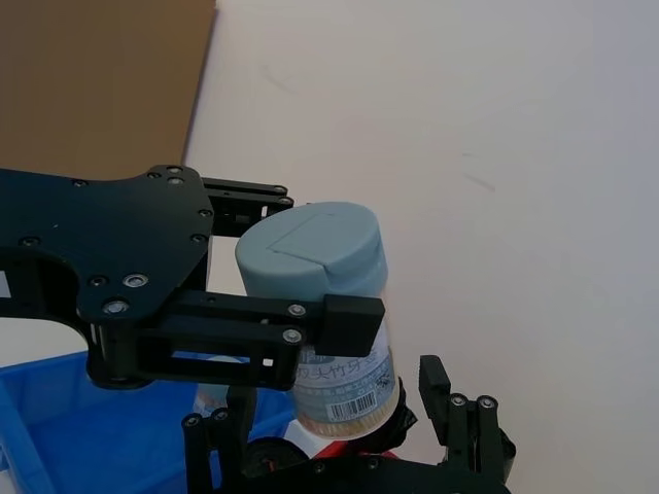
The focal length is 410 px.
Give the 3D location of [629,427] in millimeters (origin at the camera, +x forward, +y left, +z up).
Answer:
(352, -264, -158)

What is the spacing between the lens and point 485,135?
430mm

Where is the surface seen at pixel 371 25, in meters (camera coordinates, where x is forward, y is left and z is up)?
(0.518, -0.056, 0.286)

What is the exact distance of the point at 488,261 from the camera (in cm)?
42.9

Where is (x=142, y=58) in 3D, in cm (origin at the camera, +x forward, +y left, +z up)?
(65.1, 29.9, 30.7)

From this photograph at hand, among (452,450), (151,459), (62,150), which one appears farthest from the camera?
(62,150)

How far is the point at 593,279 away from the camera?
36.8cm

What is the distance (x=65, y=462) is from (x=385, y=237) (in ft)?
1.326

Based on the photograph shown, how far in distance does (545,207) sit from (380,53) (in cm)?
27.8

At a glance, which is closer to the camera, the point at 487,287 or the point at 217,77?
the point at 487,287

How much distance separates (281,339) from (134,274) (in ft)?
0.159

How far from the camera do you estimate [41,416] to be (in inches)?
15.46

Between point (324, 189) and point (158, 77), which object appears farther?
point (158, 77)

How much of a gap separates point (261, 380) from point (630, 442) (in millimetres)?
399

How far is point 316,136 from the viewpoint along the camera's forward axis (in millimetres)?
579

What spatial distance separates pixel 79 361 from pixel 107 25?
1.628 feet

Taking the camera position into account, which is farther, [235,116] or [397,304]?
[235,116]

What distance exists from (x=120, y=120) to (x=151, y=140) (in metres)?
0.062

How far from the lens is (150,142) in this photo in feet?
2.357

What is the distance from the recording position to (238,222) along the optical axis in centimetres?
16.7

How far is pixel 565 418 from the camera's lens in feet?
1.258

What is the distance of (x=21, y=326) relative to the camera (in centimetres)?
53.4

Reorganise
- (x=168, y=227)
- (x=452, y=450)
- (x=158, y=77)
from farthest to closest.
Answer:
(x=158, y=77), (x=168, y=227), (x=452, y=450)
